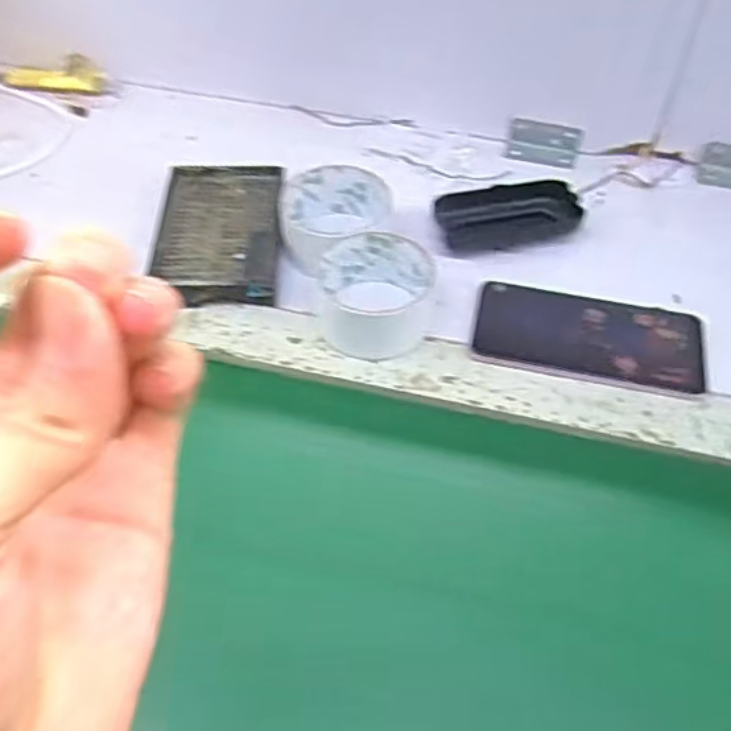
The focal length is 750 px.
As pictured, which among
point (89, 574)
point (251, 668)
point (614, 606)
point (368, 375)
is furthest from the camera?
point (251, 668)

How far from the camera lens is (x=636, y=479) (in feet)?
1.81

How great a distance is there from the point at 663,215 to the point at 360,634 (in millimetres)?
428

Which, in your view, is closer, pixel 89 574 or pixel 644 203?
pixel 89 574

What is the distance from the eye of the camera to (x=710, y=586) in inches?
20.28

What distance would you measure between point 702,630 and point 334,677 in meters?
0.30

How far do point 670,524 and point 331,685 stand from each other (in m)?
0.31

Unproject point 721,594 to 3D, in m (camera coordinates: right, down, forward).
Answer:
(0.241, 0.155, 0.510)

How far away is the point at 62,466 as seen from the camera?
0.471 feet

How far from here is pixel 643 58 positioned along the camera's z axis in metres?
0.59

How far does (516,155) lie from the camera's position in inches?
25.25

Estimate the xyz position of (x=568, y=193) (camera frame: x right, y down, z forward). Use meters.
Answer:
(0.156, -0.132, 0.579)

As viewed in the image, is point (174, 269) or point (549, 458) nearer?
point (174, 269)

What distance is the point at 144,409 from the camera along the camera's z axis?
0.637ft

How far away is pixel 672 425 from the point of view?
0.47 m

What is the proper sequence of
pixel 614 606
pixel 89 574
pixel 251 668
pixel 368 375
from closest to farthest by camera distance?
1. pixel 89 574
2. pixel 368 375
3. pixel 614 606
4. pixel 251 668

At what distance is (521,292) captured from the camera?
1.768 ft

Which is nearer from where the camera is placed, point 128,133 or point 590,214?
point 590,214

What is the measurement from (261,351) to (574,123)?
0.35 metres

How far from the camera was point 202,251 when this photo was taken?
1.798 feet

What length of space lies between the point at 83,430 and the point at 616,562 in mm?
505

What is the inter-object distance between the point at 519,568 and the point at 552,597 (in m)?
0.03

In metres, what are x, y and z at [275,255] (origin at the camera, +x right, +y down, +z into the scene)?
(-0.067, -0.082, 0.558)
